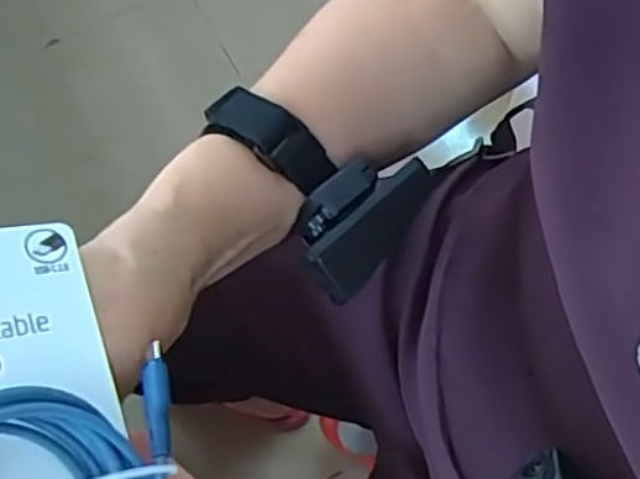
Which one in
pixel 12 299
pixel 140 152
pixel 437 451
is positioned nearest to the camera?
pixel 12 299

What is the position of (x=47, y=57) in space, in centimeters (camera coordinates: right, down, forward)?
(-54.9, -36.5, 158.4)

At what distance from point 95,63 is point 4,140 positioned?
0.798 ft

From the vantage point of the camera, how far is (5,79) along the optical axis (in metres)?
1.558

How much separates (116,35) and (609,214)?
148.3cm

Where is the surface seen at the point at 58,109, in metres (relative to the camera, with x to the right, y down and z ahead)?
(-0.541, -0.268, 1.619)

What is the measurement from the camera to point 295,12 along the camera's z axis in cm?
149.2

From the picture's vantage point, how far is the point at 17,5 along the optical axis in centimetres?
150.6

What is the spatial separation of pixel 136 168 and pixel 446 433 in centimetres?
146.8

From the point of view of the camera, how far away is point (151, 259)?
0.947 ft

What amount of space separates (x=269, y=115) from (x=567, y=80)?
13.7cm

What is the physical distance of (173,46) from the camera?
162.6 cm

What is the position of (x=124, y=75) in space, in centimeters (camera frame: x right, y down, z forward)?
(-41.1, -34.3, 164.2)

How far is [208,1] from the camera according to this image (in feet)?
4.686

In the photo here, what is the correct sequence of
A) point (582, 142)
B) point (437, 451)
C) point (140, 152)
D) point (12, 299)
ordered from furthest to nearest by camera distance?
point (140, 152)
point (437, 451)
point (12, 299)
point (582, 142)

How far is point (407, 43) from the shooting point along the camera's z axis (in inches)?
13.68

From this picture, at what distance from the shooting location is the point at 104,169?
1.715 metres

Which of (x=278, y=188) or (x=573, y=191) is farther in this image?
(x=278, y=188)

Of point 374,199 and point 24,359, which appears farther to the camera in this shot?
point 374,199

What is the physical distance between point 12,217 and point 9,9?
1.362ft

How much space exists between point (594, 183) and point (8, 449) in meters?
0.197

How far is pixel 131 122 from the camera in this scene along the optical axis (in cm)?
170.9
